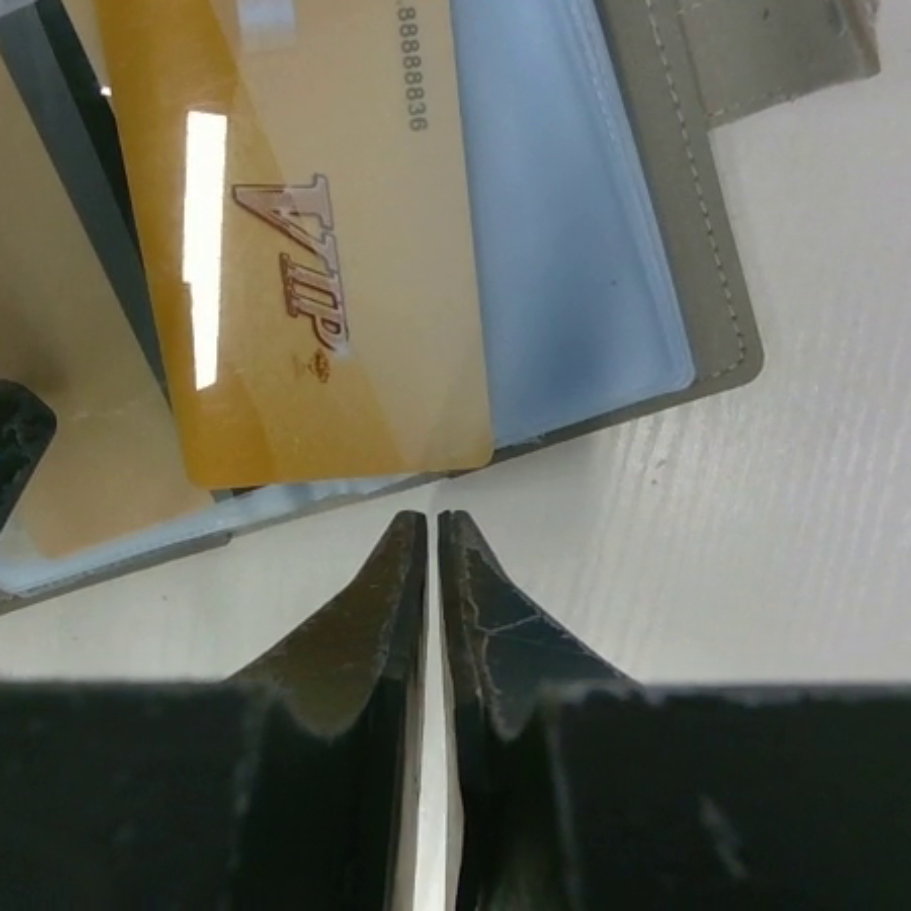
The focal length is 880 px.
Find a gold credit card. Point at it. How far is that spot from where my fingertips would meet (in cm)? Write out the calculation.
Where the fingertips would meet: at (429, 527), depth ~ 15.0 cm
Gold credit card: at (280, 45), depth ~ 13.5 cm
Forward = object depth - fingertip depth = 13.5 - 15.0 = -1.5 cm
Right of the fingertips ~ -2.3 cm
Down from the fingertips ~ -7.6 cm
Straight-line distance = sqrt(forward**2 + right**2 + down**2) = sqrt((-1.5)**2 + (-2.3)**2 + (-7.6)**2) = 8.1 cm
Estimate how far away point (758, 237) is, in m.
0.149
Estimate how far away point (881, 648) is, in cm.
16.7
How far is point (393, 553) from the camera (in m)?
0.118
